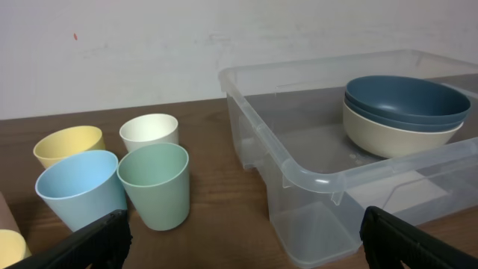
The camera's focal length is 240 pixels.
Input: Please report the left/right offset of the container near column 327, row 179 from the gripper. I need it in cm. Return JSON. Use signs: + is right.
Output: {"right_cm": 6}
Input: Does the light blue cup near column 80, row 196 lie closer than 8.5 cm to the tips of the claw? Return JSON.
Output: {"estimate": false}
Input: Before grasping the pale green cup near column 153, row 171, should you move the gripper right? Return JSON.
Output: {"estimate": false}
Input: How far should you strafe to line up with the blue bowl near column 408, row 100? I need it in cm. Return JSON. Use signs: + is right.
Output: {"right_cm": 29}
